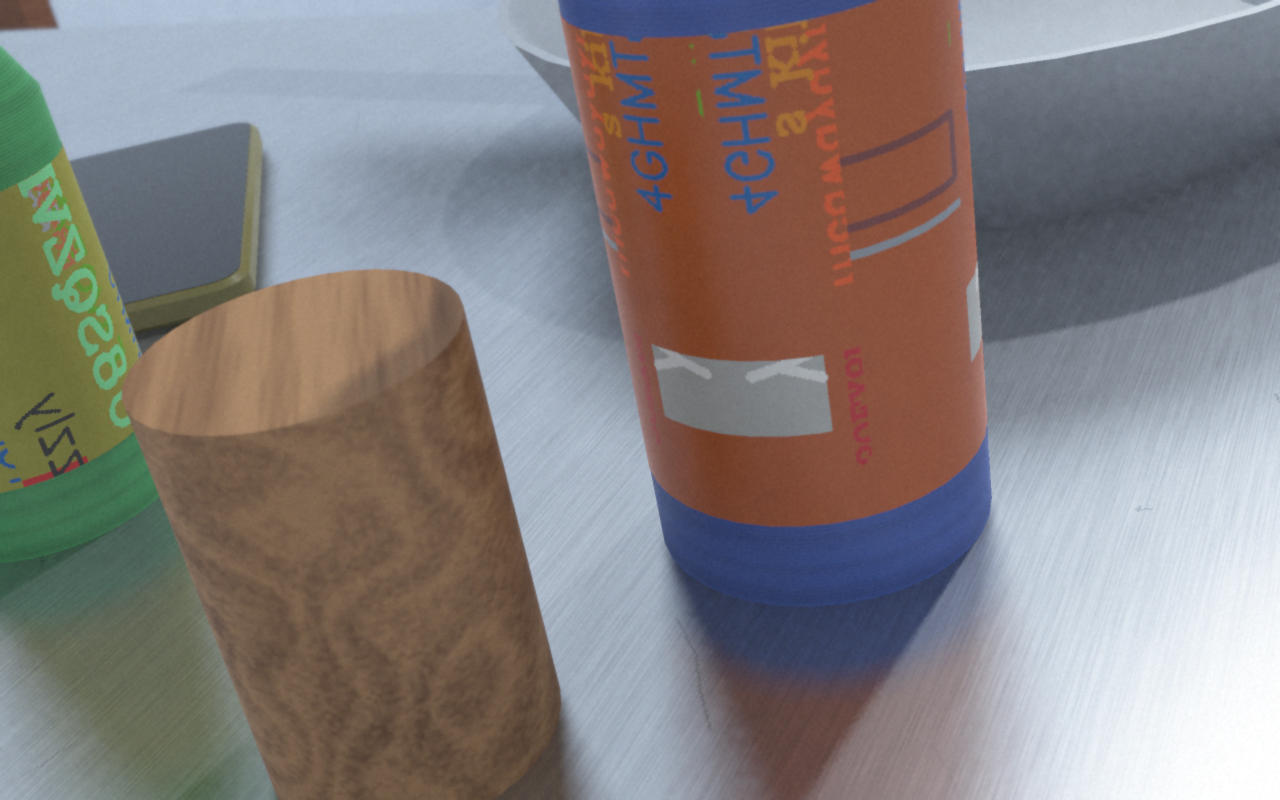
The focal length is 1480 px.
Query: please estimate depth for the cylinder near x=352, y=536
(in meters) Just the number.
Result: 0.176
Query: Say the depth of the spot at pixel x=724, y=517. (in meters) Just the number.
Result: 0.223
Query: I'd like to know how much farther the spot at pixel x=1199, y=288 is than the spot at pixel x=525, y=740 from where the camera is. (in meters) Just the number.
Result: 0.089
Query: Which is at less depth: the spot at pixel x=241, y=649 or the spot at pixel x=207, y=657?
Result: spot at pixel x=241, y=649
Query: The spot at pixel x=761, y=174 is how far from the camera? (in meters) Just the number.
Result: 0.191
